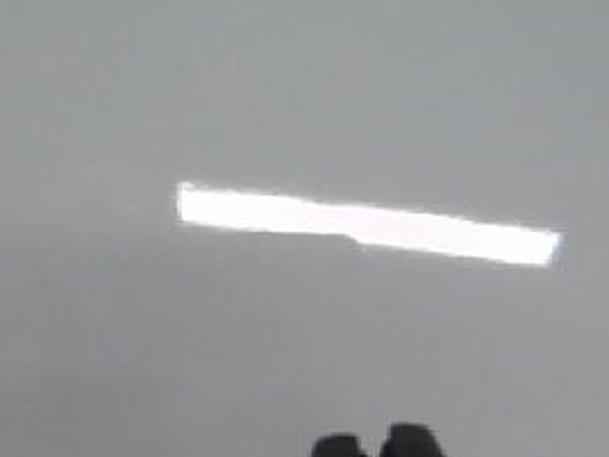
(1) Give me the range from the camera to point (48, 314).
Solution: 26.5cm
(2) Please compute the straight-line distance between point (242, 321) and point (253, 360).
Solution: 1.0cm
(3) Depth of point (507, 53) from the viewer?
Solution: 26.8cm
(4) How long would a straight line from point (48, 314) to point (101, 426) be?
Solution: 2.9cm
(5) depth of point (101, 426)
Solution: 26.5cm
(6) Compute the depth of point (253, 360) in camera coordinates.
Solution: 26.5cm
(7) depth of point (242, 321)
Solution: 26.5cm
